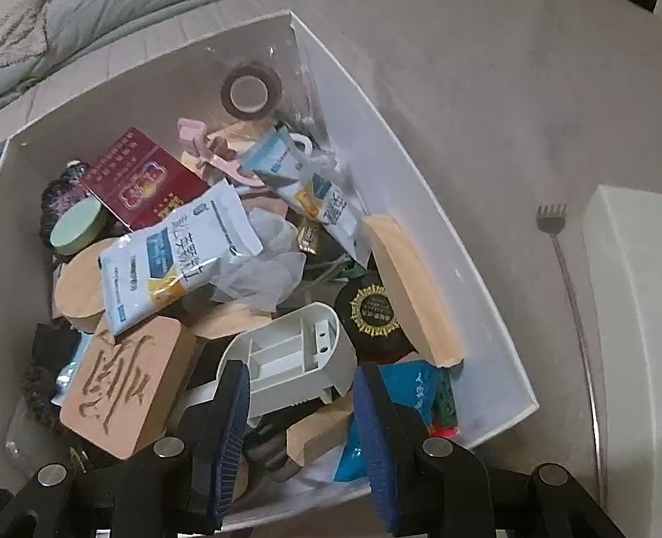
Q1. Depth comparison between point (198, 336) and point (466, 66): which is farther? Reply in plain English.
A1. It's point (466, 66).

Q2. Depth comparison between point (178, 116) and point (131, 10): which is farther? Reply in plain English.
A2. It's point (131, 10).

Q3. Depth comparison between point (485, 307) and point (526, 13): which is farther? Reply in plain English.
A3. It's point (526, 13).

Q4. dist point (466, 66) to point (198, 336)? No need to be exact. Reply in plain English.
A4. roughly 391 millimetres

Q5. what depth is point (553, 372) at
No need to be exact. Reply in plain English.
A5. It's about 222 millimetres away.

Q6. Now find how far point (485, 307) is from point (526, 13). No need to be exact. Reply in plain English.
A6. Somewhere around 553 millimetres.

